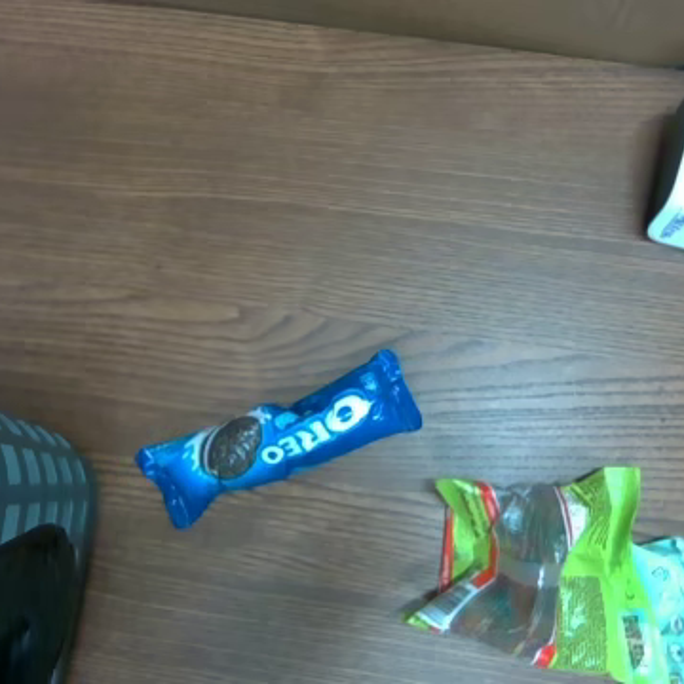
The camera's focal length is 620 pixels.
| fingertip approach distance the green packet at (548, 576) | 20.9cm |
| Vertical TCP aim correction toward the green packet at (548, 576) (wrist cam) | Down |
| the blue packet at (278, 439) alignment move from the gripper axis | Left: 7.7cm, down: 17.4cm |
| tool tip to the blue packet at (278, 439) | 34.1cm |
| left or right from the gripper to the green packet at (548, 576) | Right |
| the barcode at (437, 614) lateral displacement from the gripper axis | Right: 3.1cm |
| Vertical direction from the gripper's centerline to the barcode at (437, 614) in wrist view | Down |
